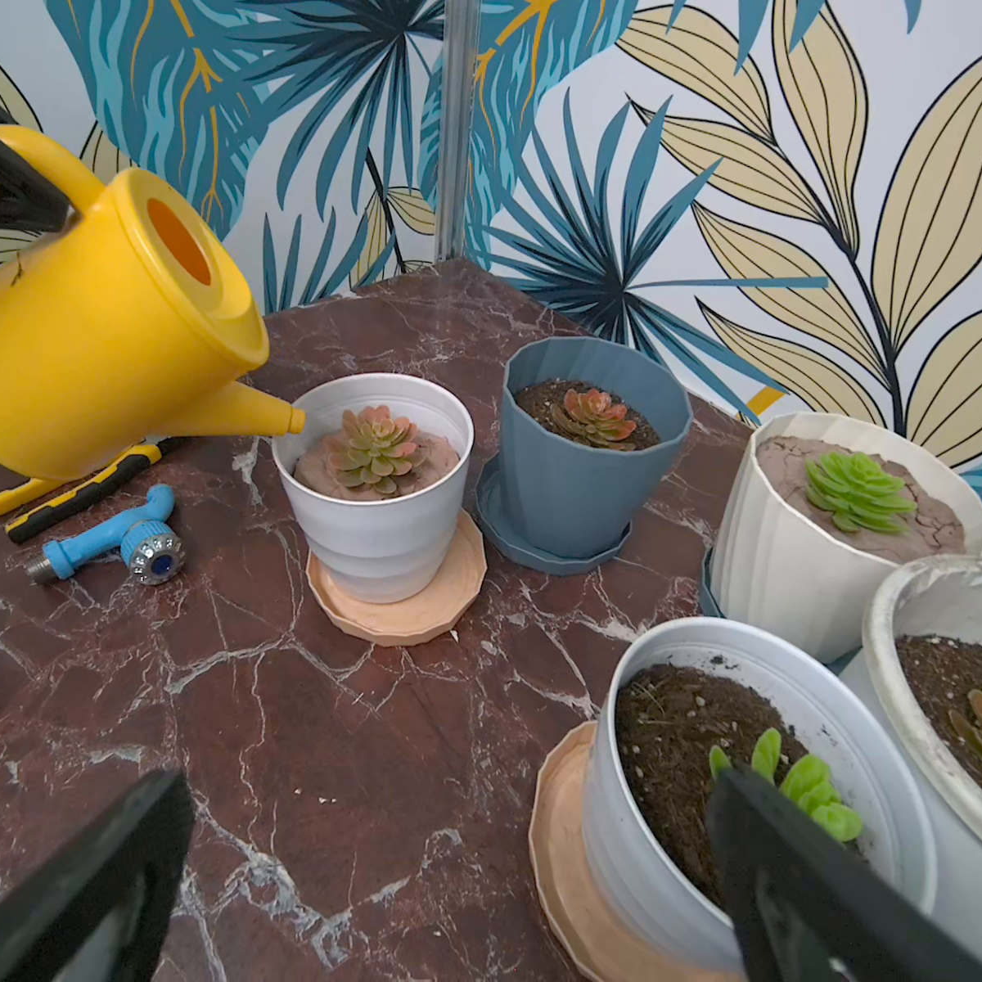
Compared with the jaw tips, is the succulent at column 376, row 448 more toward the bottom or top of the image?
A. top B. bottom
A

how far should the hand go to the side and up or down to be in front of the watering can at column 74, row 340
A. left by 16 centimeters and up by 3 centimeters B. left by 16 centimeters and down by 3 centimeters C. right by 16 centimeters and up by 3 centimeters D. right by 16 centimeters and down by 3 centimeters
A

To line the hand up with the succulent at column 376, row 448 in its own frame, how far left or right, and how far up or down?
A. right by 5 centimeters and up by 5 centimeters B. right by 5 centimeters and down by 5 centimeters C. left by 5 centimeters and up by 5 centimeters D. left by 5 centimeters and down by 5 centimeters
D

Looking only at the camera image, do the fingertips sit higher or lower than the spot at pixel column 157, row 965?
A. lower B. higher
B

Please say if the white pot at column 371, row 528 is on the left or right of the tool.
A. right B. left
B

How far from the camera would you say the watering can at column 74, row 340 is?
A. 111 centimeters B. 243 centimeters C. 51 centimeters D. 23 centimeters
D

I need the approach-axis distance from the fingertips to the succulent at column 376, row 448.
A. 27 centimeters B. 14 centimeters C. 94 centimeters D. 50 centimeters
A

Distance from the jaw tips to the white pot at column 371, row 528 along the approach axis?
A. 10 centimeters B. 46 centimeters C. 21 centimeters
C

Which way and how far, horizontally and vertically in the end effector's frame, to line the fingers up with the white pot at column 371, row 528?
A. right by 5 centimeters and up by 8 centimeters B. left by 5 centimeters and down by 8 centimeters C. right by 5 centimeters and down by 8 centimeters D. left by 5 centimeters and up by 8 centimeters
B

